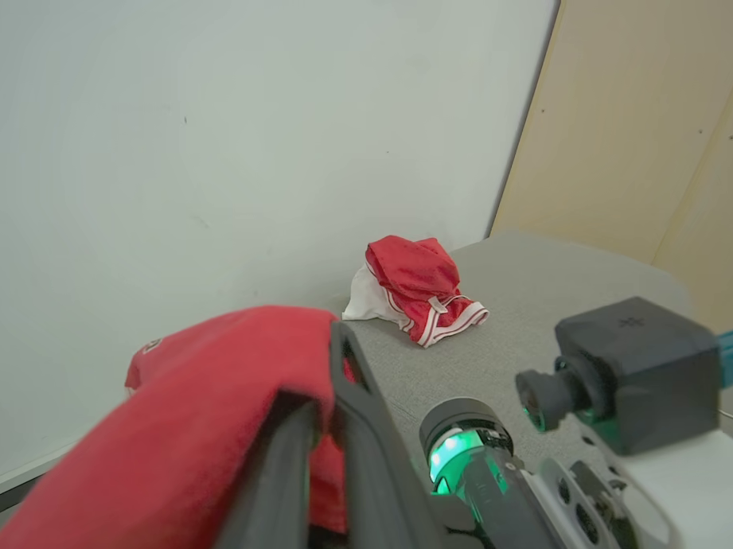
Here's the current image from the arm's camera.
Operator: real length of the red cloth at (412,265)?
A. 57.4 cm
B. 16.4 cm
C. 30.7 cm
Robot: B
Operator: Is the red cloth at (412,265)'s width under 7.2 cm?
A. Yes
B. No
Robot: B
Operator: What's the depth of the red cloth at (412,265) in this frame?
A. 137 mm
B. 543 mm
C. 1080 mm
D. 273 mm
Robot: B
